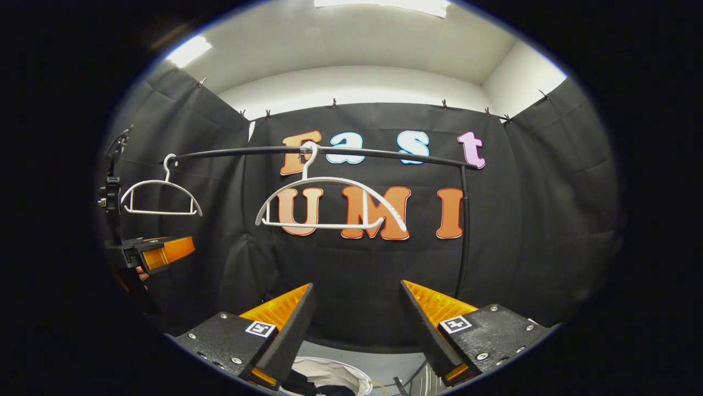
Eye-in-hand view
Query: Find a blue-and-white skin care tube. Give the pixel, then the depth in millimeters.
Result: Can't see any blue-and-white skin care tube.
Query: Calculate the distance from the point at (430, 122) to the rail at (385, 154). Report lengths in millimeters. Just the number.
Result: 857
